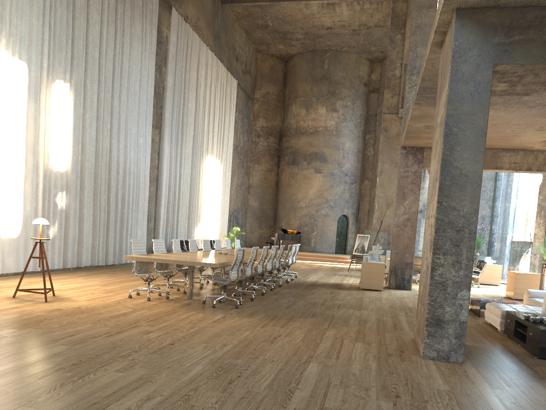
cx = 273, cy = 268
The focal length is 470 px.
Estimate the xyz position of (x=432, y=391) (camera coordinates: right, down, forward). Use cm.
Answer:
(142, 110, 418)

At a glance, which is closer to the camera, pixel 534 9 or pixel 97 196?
pixel 534 9

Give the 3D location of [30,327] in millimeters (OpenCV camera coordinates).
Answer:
(-2858, 694, 5515)

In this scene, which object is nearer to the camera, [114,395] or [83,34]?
[114,395]

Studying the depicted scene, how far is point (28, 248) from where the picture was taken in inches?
401

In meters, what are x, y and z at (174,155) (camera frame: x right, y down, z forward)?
(-3.56, -4.09, 16.93)

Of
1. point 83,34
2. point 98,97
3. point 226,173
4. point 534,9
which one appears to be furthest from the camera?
point 226,173

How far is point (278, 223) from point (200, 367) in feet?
79.3

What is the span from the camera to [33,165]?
10.1 metres

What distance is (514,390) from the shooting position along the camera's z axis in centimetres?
438

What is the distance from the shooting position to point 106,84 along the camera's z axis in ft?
41.0

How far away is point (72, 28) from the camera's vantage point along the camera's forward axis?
1107 centimetres

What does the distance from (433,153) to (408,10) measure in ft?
52.3

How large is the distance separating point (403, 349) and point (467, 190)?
201cm

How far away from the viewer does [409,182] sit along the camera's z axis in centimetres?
1261

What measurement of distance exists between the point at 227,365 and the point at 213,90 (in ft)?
59.3

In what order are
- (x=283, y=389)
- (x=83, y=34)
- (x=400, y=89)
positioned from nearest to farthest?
1. (x=283, y=389)
2. (x=83, y=34)
3. (x=400, y=89)

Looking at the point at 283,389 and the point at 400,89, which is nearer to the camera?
the point at 283,389

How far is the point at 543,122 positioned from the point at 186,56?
1271cm

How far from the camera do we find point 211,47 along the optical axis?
2004 centimetres

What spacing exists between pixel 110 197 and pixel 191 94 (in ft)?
22.5

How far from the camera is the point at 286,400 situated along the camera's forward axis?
12.2ft

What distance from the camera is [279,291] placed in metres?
10.6
